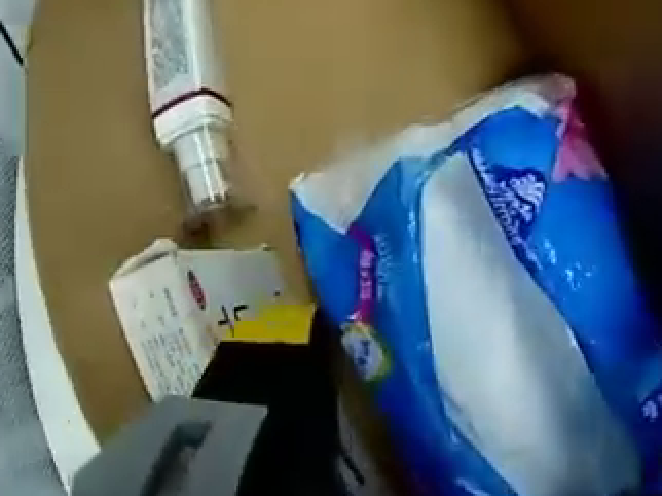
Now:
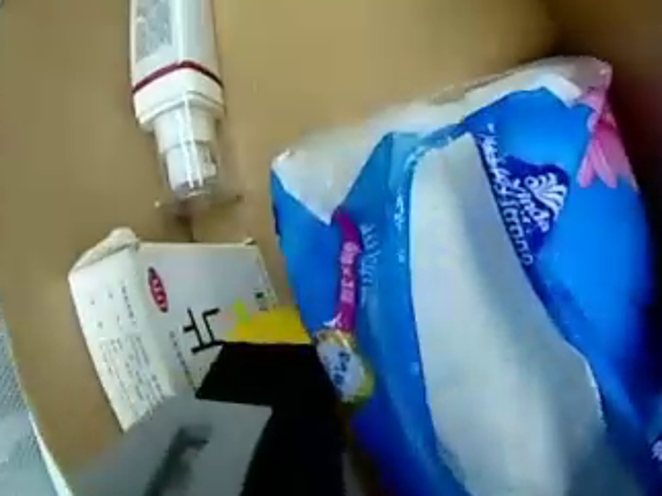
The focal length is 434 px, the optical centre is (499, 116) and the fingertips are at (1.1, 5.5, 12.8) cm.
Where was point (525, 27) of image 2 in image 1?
[503, 44]
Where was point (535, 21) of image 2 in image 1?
[512, 38]
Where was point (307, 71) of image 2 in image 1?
[310, 93]
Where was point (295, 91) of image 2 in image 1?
[300, 112]
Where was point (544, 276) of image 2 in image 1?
[526, 255]
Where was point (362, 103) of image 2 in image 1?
[363, 121]
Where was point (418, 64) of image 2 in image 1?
[409, 84]
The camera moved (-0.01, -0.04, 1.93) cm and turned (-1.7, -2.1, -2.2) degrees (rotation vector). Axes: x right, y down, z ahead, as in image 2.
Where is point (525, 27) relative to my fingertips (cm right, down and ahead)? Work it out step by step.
Same point in image 1: (503, 44)
Lens distortion: small
With the camera's turn undone = (503, 44) rotated by (1.7, 2.1, 2.2) degrees = (522, 31)
Shift in y = 31 - 27 = 4 px, too small to triangulate
Depth by eye: about 14.3 cm
Right of the camera = (x - centre x) * depth / focal length = (525 - 499) * 14.3 / 434 = 0.9 cm
Down from the camera = (y - centre y) * depth / focal length = (27 - 116) * 14.3 / 434 = -2.9 cm
From the fingertips = (right, down, depth) - fingertips = (0.9, -2.9, 14.3) - (1.1, 5.5, 12.8) = (-0.2, -8.4, 1.5) cm
Between the fingers? no
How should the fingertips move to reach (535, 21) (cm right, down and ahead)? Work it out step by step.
Same point in image 1: (512, 38)
Lens distortion: small
With the camera's turn undone = (512, 38) rotated by (1.7, 2.1, 2.2) degrees = (531, 25)
Shift in x = 531 - 535 = -4 px, too small to triangulate
Depth by eye: about 14.4 cm
Right of the camera = (x - centre x) * depth / focal length = (535 - 499) * 14.4 / 434 = 1.2 cm
Down from the camera = (y - centre y) * depth / focal length = (21 - 116) * 14.4 / 434 = -3.2 cm
From the fingertips = (right, down, depth) - fingertips = (1.2, -3.2, 14.4) - (1.1, 5.5, 12.8) = (0.1, -8.7, 1.6) cm
Between the fingers? no
